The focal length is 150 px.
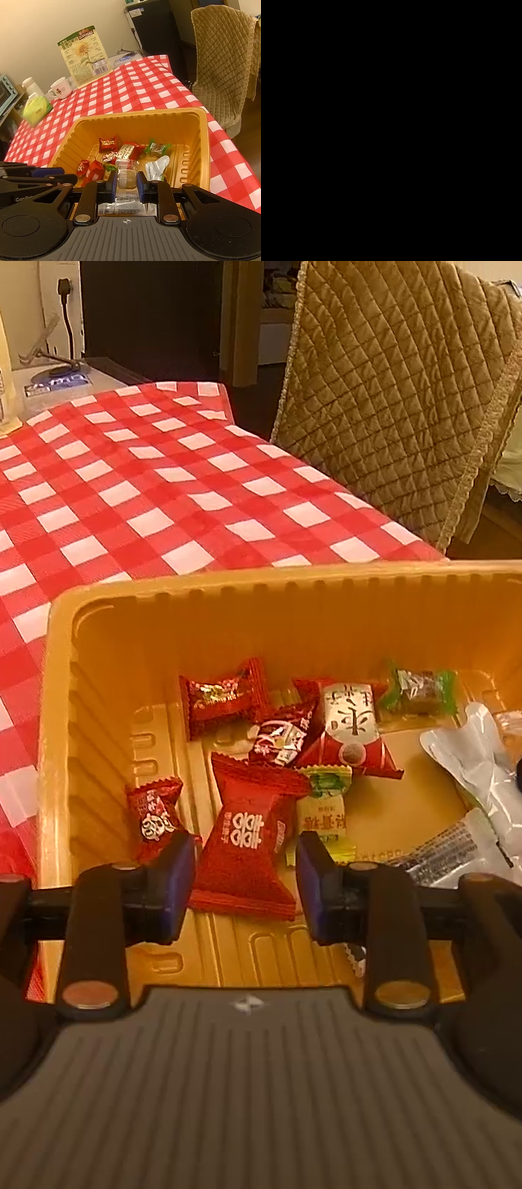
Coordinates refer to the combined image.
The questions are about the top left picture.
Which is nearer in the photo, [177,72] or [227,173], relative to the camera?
[227,173]

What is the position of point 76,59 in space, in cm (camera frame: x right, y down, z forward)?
(-24.7, -33.5, 61.5)

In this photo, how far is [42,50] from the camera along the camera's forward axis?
3.478 feet

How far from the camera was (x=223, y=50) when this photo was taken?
0.564 metres

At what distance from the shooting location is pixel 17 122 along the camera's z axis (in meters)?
1.128

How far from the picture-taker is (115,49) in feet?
3.912

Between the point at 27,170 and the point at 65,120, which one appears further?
the point at 65,120

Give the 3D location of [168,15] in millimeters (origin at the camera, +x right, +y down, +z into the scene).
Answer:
(261, -789, 780)

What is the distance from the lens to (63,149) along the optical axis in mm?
285

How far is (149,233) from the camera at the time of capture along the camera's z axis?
0.046 m

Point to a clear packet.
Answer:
(127, 174)

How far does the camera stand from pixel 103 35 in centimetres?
109.5

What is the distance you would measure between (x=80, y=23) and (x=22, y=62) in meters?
0.678

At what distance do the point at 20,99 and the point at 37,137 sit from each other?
3.588ft

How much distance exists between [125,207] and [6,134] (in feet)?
5.186

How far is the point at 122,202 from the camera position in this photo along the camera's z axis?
20.6cm

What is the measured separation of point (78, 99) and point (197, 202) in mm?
584

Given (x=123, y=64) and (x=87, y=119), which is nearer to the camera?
(x=87, y=119)
